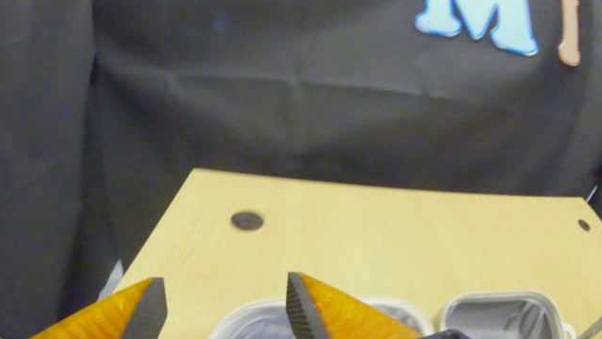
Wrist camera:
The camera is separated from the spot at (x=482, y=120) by 74.9 cm.
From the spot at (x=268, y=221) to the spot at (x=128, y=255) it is 84.8 cm.
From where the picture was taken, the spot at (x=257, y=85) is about 75.6 cm away.
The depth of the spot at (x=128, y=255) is 102.2 cm.
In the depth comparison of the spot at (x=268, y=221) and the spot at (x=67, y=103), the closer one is the spot at (x=268, y=221).
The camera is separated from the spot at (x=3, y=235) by 40.9 cm.
